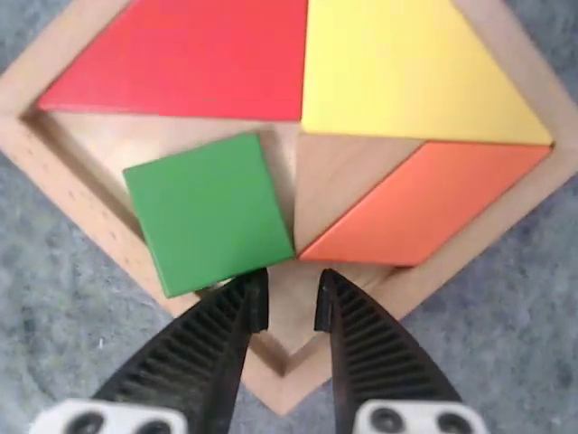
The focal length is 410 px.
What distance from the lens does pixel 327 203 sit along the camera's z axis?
0.125 metres

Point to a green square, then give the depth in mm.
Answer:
[209,212], 119 mm

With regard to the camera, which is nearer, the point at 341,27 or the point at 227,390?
the point at 227,390

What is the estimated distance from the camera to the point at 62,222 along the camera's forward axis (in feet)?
0.421

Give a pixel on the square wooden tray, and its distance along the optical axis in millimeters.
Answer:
(90, 212), 125 millimeters

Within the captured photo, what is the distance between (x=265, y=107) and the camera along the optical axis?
0.387ft

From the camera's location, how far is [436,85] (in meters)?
0.118

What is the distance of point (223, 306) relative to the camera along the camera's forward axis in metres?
0.108

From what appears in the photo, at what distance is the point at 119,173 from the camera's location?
0.127 m

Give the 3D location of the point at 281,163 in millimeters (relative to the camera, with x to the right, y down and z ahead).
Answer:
(-1, -15, 127)

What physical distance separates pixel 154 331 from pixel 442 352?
0.096 metres

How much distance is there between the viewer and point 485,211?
125 mm

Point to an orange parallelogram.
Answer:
(425,203)

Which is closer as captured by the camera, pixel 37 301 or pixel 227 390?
pixel 227 390

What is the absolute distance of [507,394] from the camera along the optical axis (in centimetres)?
14.2

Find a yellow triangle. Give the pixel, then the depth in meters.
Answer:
(406, 72), 0.118 meters

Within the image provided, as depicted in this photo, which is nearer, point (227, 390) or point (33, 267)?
point (227, 390)

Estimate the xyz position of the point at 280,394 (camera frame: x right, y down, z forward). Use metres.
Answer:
(-0.001, 0.060, 0.136)

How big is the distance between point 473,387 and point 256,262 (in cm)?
8.8

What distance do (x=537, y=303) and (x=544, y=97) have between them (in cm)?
6.6

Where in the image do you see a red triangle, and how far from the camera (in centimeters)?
(195, 53), 11.6 centimeters

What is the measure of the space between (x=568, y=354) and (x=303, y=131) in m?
0.118
